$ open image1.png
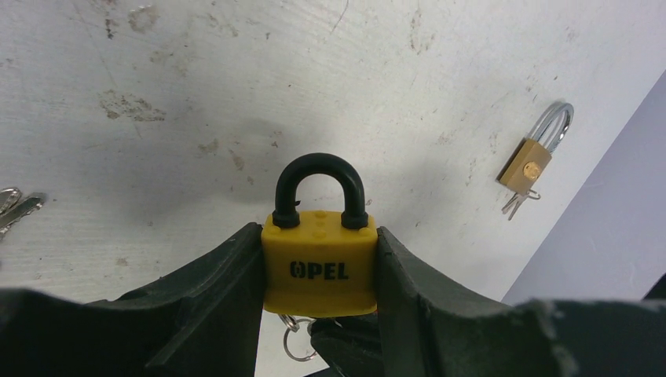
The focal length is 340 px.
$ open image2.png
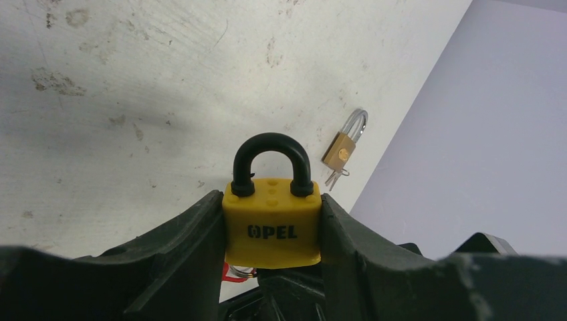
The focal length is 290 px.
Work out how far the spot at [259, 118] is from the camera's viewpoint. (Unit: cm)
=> In camera coordinates, the spot at [259, 118] has a depth of 26.5 cm.
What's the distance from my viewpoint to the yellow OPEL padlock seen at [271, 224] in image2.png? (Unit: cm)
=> The yellow OPEL padlock seen at [271, 224] in image2.png sits 12.2 cm from the camera.
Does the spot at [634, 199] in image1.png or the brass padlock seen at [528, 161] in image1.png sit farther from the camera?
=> Measured from the camera, the farther of the spot at [634, 199] in image1.png and the brass padlock seen at [528, 161] in image1.png is the spot at [634, 199] in image1.png.
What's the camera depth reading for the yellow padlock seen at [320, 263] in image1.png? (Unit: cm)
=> The depth of the yellow padlock seen at [320, 263] in image1.png is 12.2 cm.
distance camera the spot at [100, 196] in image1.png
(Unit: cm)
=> Relative to the camera, the spot at [100, 196] in image1.png sits at a depth of 13.7 cm.
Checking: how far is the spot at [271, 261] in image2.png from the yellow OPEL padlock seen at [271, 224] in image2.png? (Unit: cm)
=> The Euclidean distance from the spot at [271, 261] in image2.png to the yellow OPEL padlock seen at [271, 224] in image2.png measures 2.0 cm.
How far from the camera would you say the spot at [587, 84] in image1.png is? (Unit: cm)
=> Measured from the camera, the spot at [587, 84] in image1.png is 35.5 cm away.
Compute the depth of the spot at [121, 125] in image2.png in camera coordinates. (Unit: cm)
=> The depth of the spot at [121, 125] in image2.png is 17.0 cm.
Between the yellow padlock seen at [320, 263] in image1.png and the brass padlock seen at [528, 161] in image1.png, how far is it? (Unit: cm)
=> The Euclidean distance from the brass padlock seen at [528, 161] in image1.png to the yellow padlock seen at [320, 263] in image1.png measures 29.6 cm.
